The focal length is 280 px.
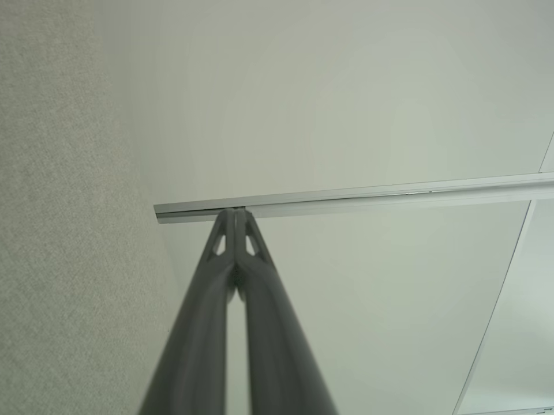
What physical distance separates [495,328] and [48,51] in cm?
123.4

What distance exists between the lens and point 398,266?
83.7 centimetres

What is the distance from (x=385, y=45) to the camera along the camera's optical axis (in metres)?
0.60

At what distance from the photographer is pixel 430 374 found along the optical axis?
103.2 centimetres

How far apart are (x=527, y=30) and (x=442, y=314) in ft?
2.48

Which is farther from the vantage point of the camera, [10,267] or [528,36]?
[528,36]

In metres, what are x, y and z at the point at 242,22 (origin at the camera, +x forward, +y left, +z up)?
(0.561, 0.071, 0.383)

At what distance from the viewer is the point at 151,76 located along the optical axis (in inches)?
23.11

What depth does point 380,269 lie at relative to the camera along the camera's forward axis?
842 mm

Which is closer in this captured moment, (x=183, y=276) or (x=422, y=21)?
(x=422, y=21)

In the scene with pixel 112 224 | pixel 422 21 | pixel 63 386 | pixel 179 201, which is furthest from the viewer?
pixel 179 201

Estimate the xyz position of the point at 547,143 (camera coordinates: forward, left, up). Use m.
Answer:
(0.707, -0.636, 0.151)

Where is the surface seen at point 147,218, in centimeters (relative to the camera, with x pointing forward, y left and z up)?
(36.8, 17.7, -1.5)

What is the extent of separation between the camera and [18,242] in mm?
160

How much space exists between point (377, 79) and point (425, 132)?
6.83 inches

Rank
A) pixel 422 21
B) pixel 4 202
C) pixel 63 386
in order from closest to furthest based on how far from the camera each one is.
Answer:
pixel 4 202 < pixel 63 386 < pixel 422 21

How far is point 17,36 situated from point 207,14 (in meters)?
0.47

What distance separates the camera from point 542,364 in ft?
3.28

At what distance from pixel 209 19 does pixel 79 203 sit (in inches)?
19.99

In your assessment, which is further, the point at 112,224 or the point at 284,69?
the point at 284,69

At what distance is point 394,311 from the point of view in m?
0.91

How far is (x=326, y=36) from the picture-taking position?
587mm

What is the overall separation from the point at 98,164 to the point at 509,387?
1449 mm
